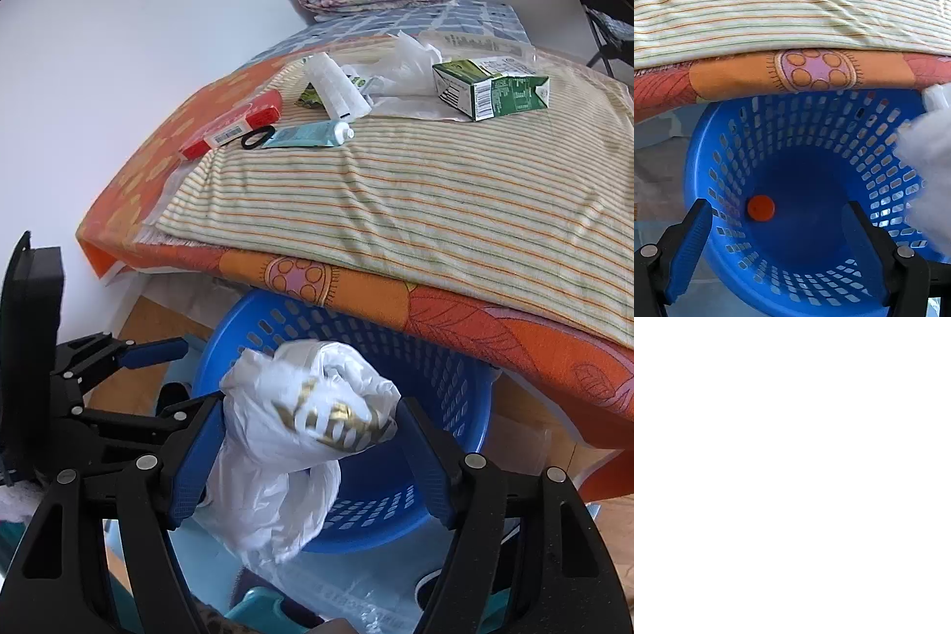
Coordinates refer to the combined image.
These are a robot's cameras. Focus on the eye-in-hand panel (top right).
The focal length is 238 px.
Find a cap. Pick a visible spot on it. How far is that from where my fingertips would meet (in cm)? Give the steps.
Where the fingertips would meet: pixel (774, 205), depth ≈ 13.1 cm
Cap: pixel (761, 208), depth ≈ 38.0 cm
Forward = object depth − fingertip depth = 38.0 − 13.1 = 24.9 cm
Right of the fingertips ≈ -2.3 cm
Down from the fingertips ≈ 7.3 cm
Straight-line distance = √(forward² + right² + down²) = √(24.9² + (-2.3)² + 7.3²) = 26.0 cm
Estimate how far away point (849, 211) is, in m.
0.105
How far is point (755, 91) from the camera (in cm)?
14.5
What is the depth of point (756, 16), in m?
0.152
